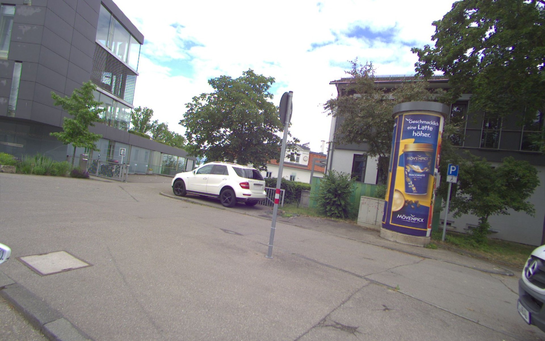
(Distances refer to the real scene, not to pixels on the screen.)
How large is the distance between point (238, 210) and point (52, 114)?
49.6ft

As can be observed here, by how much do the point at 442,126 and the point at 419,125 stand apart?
2.41ft

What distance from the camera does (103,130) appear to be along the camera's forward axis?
2332 cm

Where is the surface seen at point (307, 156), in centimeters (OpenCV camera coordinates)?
(548, -346, 4583)

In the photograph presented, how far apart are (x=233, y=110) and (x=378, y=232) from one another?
9641 mm

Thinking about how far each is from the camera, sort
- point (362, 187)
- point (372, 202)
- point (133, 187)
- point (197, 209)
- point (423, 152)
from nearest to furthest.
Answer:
point (423, 152) → point (197, 209) → point (372, 202) → point (362, 187) → point (133, 187)

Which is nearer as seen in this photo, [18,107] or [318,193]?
[318,193]

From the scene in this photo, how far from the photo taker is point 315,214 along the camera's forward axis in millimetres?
12645

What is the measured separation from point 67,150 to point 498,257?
2482cm

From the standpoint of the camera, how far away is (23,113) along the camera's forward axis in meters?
16.3

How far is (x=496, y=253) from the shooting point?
1014 centimetres

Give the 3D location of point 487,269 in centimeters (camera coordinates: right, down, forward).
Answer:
(492, 202, 644)

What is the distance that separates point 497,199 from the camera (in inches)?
399

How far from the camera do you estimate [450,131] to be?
9.85 metres

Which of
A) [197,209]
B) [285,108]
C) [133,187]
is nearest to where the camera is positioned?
[285,108]

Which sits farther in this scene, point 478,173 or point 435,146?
point 478,173

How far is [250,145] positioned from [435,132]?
10.1 metres

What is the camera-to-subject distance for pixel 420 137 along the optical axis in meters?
8.38

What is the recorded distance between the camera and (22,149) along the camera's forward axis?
19.7 metres

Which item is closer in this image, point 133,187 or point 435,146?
point 435,146

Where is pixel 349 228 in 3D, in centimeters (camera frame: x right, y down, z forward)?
(264, 171, 982)

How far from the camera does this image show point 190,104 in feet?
51.0

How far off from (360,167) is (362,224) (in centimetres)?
1118
